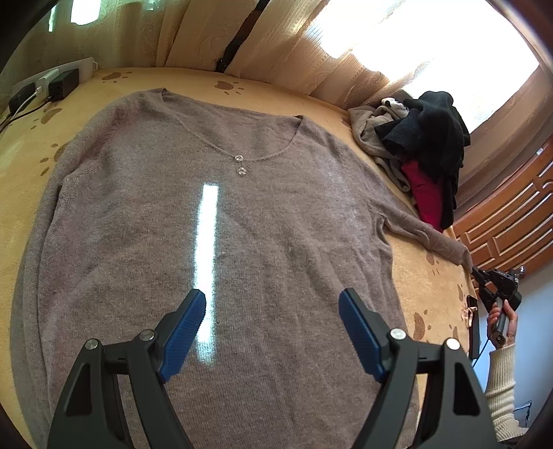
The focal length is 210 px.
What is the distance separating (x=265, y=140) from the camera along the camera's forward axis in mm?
262

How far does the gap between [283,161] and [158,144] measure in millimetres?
151

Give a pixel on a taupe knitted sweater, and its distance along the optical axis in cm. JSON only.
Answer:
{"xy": [214, 242], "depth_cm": 16.9}

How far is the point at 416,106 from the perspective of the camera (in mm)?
339

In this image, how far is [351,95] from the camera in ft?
1.376

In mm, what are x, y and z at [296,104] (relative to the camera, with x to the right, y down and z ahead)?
(49, -272, 378)

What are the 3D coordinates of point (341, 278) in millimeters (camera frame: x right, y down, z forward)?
(69, 43, 204)

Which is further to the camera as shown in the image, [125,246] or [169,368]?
[125,246]

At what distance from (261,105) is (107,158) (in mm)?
267

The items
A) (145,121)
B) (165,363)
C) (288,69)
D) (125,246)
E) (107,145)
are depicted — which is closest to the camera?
(165,363)

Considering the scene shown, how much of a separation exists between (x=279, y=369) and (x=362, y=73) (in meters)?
0.568

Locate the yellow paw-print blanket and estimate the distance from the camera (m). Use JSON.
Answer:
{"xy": [429, 287], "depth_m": 0.278}

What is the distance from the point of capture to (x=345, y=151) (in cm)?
31.7

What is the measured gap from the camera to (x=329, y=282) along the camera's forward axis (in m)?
0.191

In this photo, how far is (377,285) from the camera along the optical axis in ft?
0.714

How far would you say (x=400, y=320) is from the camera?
21.2 centimetres

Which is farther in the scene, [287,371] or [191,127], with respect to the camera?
[191,127]

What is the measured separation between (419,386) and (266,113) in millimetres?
472

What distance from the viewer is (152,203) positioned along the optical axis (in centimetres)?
16.0
